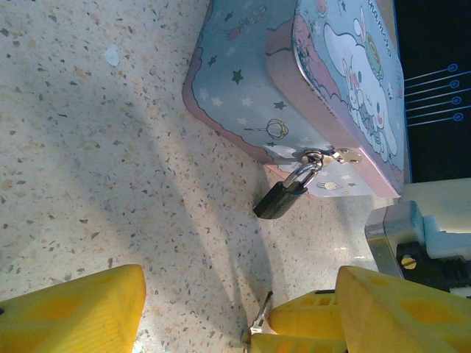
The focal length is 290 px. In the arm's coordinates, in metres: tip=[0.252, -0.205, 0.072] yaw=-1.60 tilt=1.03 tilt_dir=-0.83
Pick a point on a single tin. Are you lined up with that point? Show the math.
Single tin: at (243, 95)
Where the gripper would land if lowered vertically: (137, 264)
Error right in the picture ≈ 0.028 m
Error up in the picture ≈ 0.081 m
Picture right, in the arm's axes = (cos(yaw), sin(yaw)) = (cos(-1.60), sin(-1.60)) = (-0.029, -1.000)
Picture up, in the arm's axes = (-sin(yaw), cos(yaw)) = (1.000, -0.029)
Move = error right × picture right + error up × picture up = 0.028 × (-0.029, -1.000) + 0.081 × (1.000, -0.029) = (0.080, -0.030) m
New position = tip + move = (0.252, -0.205) + (0.080, -0.030) = (0.332, -0.235) m
Distance to move = √(0.080² + (-0.030)²) = 0.085 m
Lined up (within 0.02 m)? 0.085 ≥ 0.02, so no
